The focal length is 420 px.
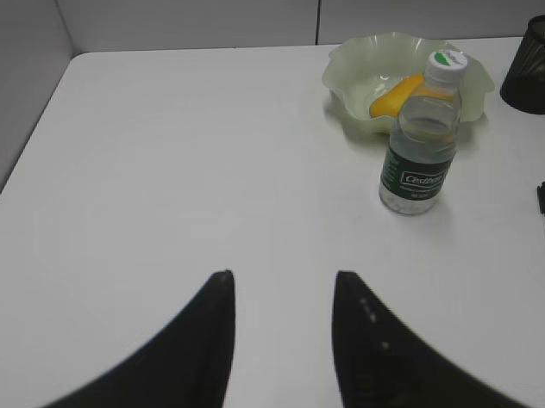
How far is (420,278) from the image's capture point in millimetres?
403

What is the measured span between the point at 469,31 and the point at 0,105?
700mm

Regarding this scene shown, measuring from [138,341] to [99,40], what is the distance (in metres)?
0.51

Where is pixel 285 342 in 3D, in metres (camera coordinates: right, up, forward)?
(0.011, -0.116, 0.362)

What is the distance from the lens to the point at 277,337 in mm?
364

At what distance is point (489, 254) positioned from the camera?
42.0 cm

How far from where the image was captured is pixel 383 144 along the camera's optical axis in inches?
20.88

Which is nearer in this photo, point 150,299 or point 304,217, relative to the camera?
point 150,299

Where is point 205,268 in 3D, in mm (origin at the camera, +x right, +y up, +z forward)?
(-64, -62, 410)

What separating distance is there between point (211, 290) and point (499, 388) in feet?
1.07

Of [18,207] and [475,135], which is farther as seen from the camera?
[475,135]

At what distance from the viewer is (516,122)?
55.8 cm

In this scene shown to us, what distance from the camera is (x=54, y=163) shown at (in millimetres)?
509

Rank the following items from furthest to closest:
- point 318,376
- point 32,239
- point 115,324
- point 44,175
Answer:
point 44,175, point 32,239, point 115,324, point 318,376

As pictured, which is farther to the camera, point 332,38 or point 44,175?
point 332,38

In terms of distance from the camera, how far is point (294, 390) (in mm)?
337

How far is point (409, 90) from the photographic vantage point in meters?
0.52

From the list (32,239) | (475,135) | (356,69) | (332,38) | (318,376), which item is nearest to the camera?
(318,376)

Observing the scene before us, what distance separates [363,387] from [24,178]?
0.51 meters

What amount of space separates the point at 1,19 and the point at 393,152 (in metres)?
0.47

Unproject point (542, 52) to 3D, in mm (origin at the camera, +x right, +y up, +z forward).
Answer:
(332, 186, 518)

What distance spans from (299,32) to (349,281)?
0.65 meters

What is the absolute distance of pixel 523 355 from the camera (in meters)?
0.35
